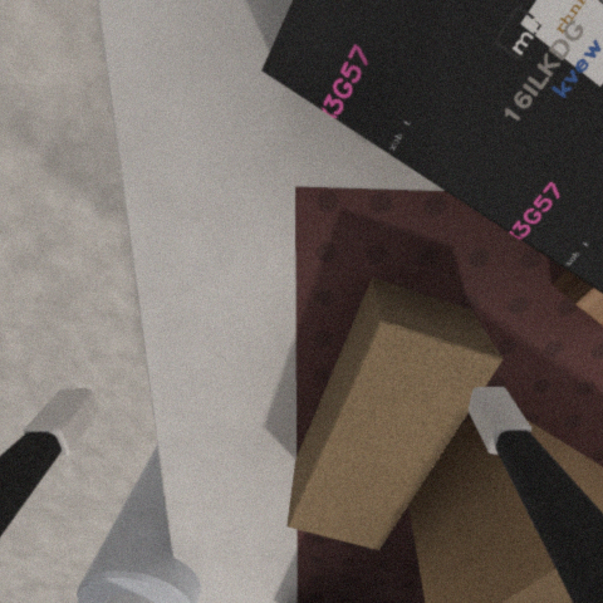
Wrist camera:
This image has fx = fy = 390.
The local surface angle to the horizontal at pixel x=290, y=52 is 0 deg.
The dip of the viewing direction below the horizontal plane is 64 deg.
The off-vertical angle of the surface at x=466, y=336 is 0 deg.
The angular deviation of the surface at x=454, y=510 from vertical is 0 deg.
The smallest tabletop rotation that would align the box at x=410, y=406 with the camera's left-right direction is 73 deg.
